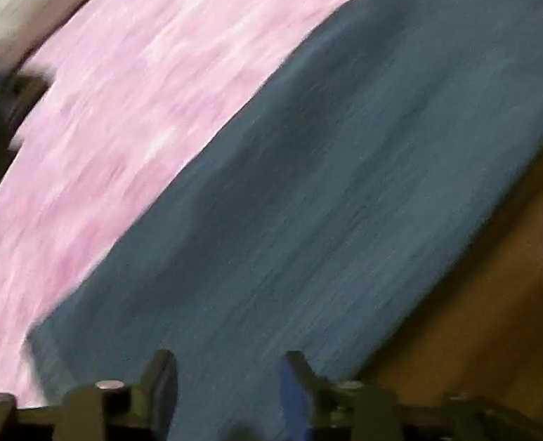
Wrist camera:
**600 mm: is the spot at pixel 221,67 farther than that from the camera? Return a boolean.**
false

**Of the spot at pixel 494,25 and the spot at pixel 184,89, which is a longer way from the camera?**
The spot at pixel 184,89 is more distant.

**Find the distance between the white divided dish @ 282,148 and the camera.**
I can't see the white divided dish here.

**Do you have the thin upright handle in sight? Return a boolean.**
false

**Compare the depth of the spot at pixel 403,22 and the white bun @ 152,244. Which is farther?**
The camera can't see the white bun from here.

